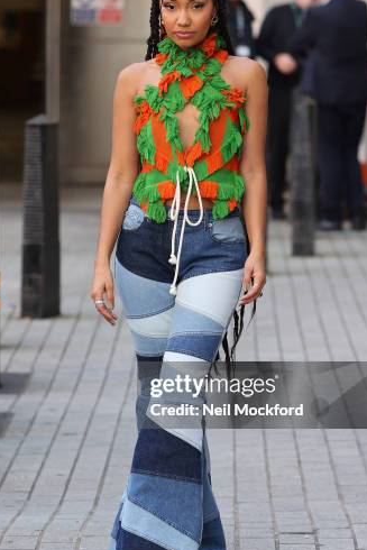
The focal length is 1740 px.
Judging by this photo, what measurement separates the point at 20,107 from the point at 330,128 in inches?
542

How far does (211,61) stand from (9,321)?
541cm

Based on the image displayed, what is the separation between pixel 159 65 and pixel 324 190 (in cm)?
922

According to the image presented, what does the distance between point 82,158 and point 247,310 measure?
7.31m

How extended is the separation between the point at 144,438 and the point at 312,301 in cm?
602

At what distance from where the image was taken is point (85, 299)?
1099 centimetres

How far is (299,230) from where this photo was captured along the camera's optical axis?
12772 millimetres

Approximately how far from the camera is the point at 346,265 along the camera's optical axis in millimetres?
12434

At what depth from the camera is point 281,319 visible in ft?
33.6

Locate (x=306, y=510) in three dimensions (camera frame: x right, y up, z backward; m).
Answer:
(0.43, -0.83, -6.14)

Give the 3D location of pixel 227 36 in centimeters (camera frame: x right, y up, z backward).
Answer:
(13, 69, -506)

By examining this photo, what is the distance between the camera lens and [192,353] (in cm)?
489

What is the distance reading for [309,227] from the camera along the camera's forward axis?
41.9 feet

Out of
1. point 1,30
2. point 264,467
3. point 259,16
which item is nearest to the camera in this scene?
point 264,467

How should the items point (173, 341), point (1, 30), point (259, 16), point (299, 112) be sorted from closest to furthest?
1. point (173, 341)
2. point (299, 112)
3. point (259, 16)
4. point (1, 30)

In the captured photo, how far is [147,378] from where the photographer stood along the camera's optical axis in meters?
5.05

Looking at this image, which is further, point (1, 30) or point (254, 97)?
point (1, 30)

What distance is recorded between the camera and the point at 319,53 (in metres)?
14.1

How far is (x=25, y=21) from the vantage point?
2929 centimetres

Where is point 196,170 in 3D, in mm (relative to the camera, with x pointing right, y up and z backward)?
(38, 298, -4946)

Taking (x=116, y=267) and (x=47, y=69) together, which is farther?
(x=47, y=69)

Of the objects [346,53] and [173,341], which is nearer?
[173,341]

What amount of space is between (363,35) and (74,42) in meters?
3.94
